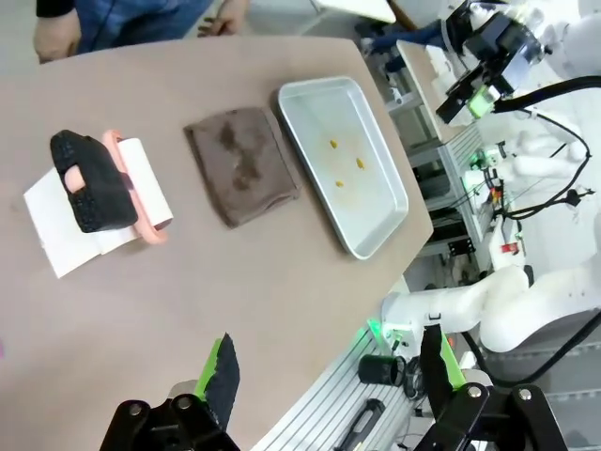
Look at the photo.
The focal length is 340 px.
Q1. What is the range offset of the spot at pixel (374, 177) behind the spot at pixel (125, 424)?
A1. Depth difference is 68.2 centimeters.

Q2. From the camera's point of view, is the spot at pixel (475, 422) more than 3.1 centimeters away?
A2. Yes

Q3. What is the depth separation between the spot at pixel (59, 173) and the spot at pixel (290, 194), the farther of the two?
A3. Roughly 34.5 centimeters.

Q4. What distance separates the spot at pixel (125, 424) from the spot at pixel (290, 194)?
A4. About 48.8 centimeters.

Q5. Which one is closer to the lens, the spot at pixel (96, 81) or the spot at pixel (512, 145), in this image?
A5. The spot at pixel (96, 81) is nearer.

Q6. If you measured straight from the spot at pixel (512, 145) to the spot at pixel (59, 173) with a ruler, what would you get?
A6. It comes to 266.8 centimeters.

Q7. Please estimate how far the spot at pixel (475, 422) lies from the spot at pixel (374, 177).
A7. approx 71.5 centimeters

